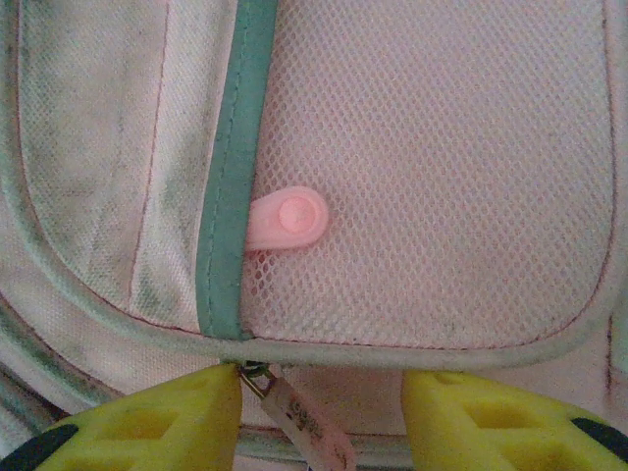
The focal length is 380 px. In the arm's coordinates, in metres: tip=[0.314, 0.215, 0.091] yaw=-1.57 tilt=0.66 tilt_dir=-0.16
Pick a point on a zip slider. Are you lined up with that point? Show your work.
Zip slider: pixel (317, 437)
Where the gripper would land if lowered straight down: (313, 371)
Offset right in the image ≈ -0.001 m
Offset up in the image ≈ -0.013 m
Image right, in the arm's axes = (cos(yaw), sin(yaw)) = (cos(-1.57), sin(-1.57)) = (0.001, -1.000)
Image up, in the arm's axes = (-sin(yaw), cos(yaw)) = (1.000, 0.001)
Move = offset right × image right + offset up × image up = -0.001 × (0.001, -1.000) + (-0.013) × (1.000, 0.001) = (-0.013, 0.001) m
Target = tip + move = (0.314, 0.215) + (-0.013, 0.001) = (0.301, 0.216) m
Length of the move = √((-0.013)² + 0.001²) = 0.013 m
Lined up (within 0.02 m)? 0.013 < 0.02, so yes
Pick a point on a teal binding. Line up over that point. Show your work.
Teal binding: pixel (245, 74)
Where the gripper would land if lowered straight down: (313, 371)
Offset right in the image ≈ -0.019 m
Offset up in the image ≈ 0.069 m
Image right, in the arm's axes = (cos(yaw), sin(yaw)) = (cos(-1.57), sin(-1.57)) = (0.001, -1.000)
Image up, in the arm's axes = (-sin(yaw), cos(yaw)) = (1.000, 0.001)
Move = offset right × image right + offset up × image up = -0.019 × (0.001, -1.000) + 0.069 × (1.000, 0.001) = (0.069, 0.019) m
Target = tip + move = (0.314, 0.215) + (0.069, 0.019) = (0.383, 0.234) m
Length of the move = √(0.069² + 0.019²) = 0.072 m
Lined up before the move (within 0.02 m)? 0.072 ≥ 0.02, so no
